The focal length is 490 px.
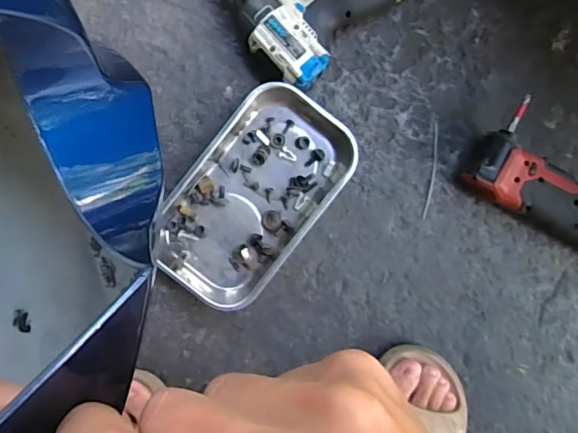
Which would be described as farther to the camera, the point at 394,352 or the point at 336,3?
the point at 394,352

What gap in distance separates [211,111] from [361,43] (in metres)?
0.185

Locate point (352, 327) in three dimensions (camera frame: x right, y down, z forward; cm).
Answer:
(7.2, 12.7, 58.1)

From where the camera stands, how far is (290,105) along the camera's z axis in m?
0.539

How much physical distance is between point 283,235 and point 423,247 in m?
0.161

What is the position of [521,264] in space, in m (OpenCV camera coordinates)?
(0.261, 0.054, 0.578)

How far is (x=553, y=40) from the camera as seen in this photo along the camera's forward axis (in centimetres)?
55.2

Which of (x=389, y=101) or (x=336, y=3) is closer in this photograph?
(x=336, y=3)

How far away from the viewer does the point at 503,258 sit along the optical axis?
573 millimetres

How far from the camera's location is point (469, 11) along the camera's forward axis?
21.65 inches

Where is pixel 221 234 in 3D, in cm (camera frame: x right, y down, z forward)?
(-7.5, 1.9, 53.9)

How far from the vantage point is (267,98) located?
0.533 meters

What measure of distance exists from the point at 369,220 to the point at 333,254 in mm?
56

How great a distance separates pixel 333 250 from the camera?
0.566m

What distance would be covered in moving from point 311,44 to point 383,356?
34.6 centimetres

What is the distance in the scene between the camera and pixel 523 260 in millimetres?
578

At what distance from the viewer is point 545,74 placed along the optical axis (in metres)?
0.557

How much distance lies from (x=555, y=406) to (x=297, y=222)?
367 mm

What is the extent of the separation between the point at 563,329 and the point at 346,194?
0.286 metres

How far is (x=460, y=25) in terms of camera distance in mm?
552

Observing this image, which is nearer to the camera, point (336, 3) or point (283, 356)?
point (336, 3)
